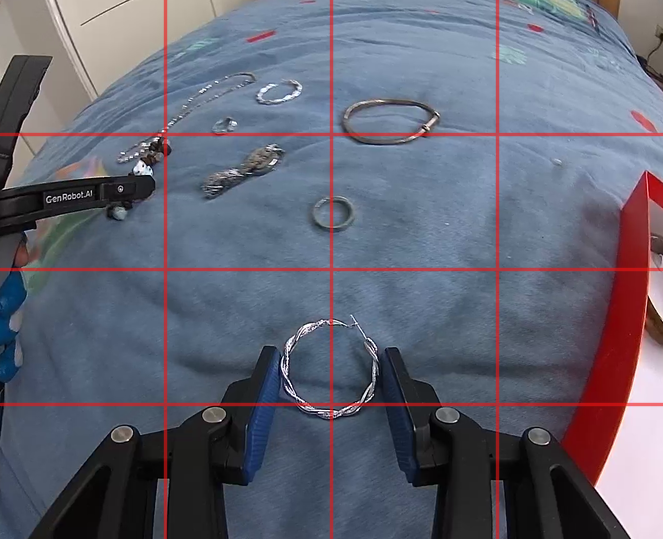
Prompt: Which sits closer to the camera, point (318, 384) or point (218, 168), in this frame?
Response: point (318, 384)

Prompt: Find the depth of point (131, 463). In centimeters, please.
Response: 5.2 cm

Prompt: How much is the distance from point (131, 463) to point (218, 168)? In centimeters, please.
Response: 19.4 cm

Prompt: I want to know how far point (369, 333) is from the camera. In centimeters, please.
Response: 12.3 cm

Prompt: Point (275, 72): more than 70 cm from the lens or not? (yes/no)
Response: no

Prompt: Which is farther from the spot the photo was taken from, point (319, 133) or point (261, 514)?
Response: point (319, 133)

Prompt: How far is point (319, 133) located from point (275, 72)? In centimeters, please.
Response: 13.8 cm

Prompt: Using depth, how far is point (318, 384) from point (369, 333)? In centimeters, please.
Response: 2.9 cm

